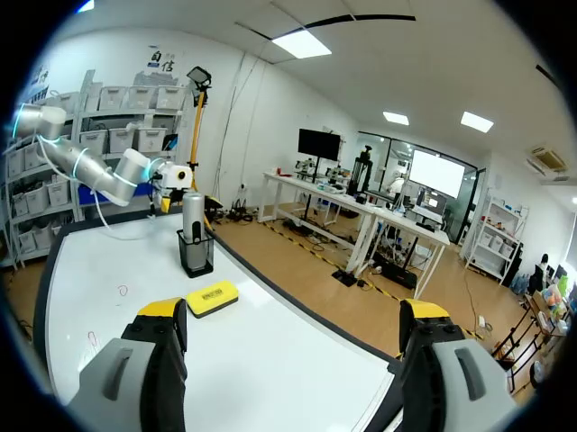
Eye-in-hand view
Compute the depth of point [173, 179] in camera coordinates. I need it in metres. ~0.430 metres
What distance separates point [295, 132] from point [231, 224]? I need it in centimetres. ~218.7 centimetres
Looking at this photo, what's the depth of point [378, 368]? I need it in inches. ~9.7 inches
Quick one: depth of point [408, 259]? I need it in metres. ~1.978 metres
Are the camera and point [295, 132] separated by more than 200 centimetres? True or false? true
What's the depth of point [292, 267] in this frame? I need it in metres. ~1.904 metres
